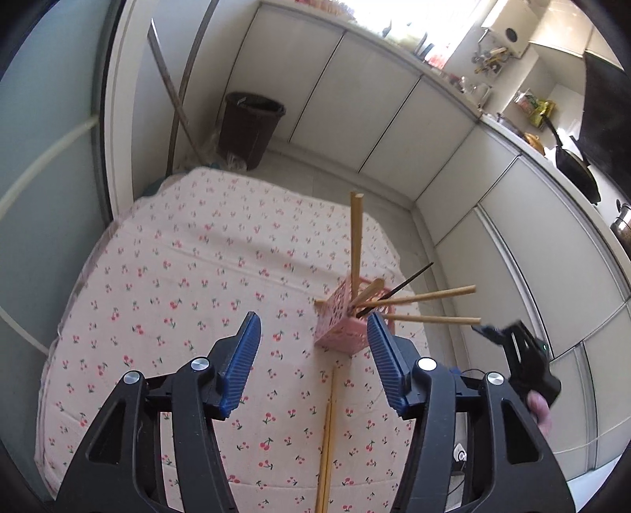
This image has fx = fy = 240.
How much distance lies between the dark bin at pixel 251,126 and the spot at pixel 195,281, point to point?
Options: 1353 mm | 711 mm | 373 mm

711 mm

Does the pink holder at pixel 349,316 fall at a range of less than 120 mm from the camera?
Options: Yes | No

No

the dark bin at pixel 251,126 further than 400 mm from cam
Options: Yes | No

Yes

Which is farther away in this picture, the cherry-print cloth at pixel 178,276 or the spot at pixel 243,456?
Options: the cherry-print cloth at pixel 178,276 | the spot at pixel 243,456

the cherry-print cloth at pixel 178,276

So how far away from us is the spot at pixel 501,265 in this picture?
Options: 1518 mm | 152 mm | 705 mm | 327 mm

705 mm

Tell me how far into the scene the spot at pixel 289,404 sits, measured from the camera.
Options: 273 mm | 459 mm | 771 mm

273 mm

Estimate the true distance between the cherry-print cloth at pixel 178,276 and the pink holder at pixel 349,316.
Options: 246 mm | 117 mm

246 mm

Say whether the spot at pixel 357,136 sits closer to the lens than the spot at pixel 195,281 does.
Options: No | Yes

No

